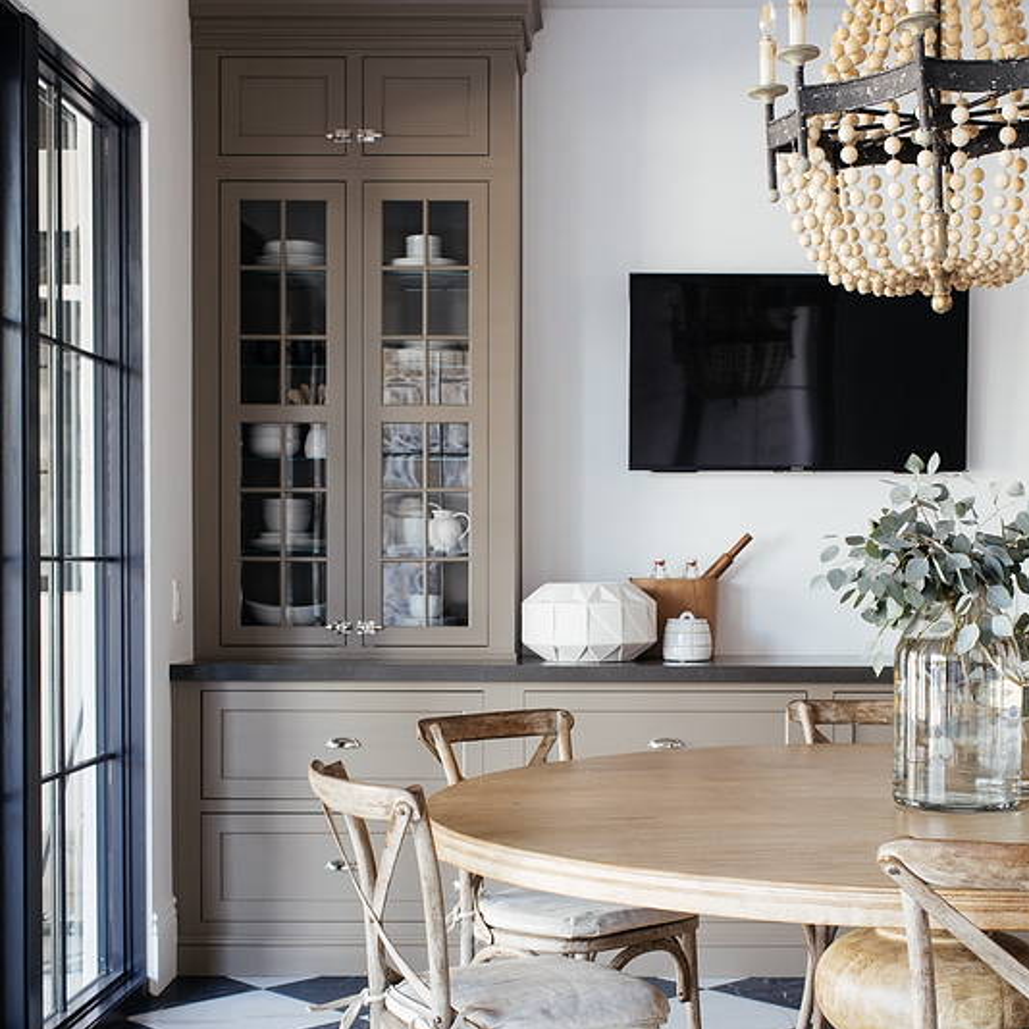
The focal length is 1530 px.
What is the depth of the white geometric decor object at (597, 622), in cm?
434.4
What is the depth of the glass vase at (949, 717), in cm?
250.2
